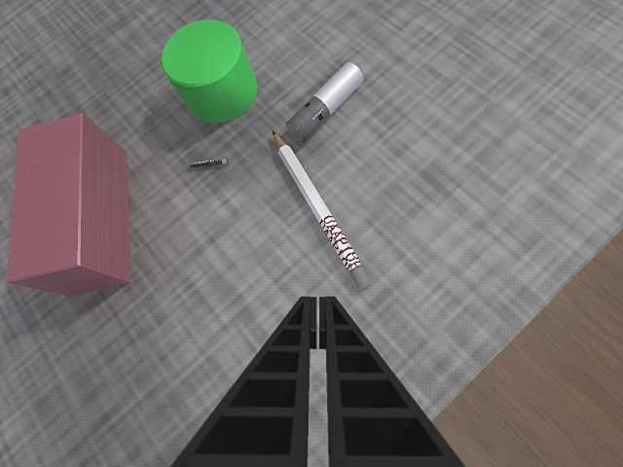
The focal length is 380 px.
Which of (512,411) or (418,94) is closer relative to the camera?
(418,94)

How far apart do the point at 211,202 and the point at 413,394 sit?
141 mm

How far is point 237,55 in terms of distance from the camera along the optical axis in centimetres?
19.7

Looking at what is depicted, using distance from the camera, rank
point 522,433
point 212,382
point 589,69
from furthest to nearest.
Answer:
point 522,433 > point 589,69 > point 212,382

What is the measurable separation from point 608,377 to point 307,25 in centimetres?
106.6

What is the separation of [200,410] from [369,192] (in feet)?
0.444

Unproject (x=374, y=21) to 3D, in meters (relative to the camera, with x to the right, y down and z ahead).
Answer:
(0.039, -0.132, 0.235)

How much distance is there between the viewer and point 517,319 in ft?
0.562

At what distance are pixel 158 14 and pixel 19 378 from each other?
0.789 ft

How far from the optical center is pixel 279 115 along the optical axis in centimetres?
22.3

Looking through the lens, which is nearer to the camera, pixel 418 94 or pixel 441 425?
pixel 418 94

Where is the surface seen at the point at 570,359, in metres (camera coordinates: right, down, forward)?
(0.626, 0.304, 0.912)

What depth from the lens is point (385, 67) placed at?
22.3 cm

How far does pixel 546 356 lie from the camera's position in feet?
3.021

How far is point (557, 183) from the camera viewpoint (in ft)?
0.618

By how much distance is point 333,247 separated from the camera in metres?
0.193

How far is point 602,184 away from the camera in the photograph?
0.185 m
